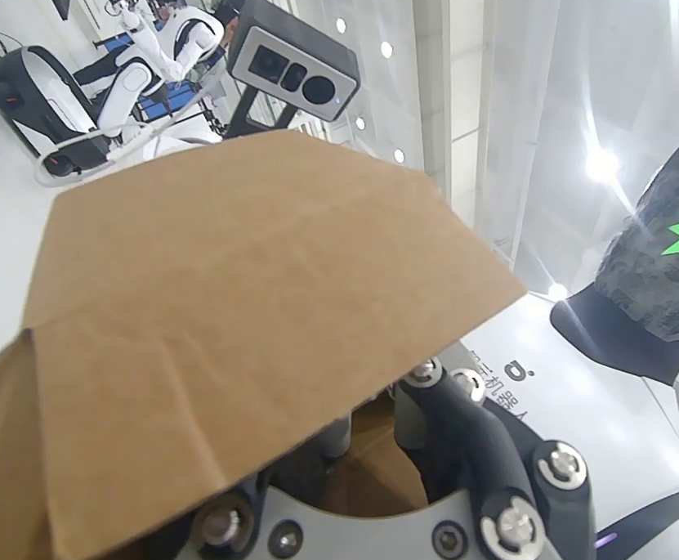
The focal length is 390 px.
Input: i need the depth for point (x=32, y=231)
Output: 1.83 metres
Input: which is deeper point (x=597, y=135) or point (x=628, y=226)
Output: Point (x=597, y=135)
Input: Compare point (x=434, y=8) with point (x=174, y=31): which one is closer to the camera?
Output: Point (x=174, y=31)
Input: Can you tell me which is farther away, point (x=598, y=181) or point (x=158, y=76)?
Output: Point (x=598, y=181)
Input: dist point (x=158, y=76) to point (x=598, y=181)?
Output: 4.88 metres
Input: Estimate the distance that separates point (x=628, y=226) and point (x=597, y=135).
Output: 5.07 metres
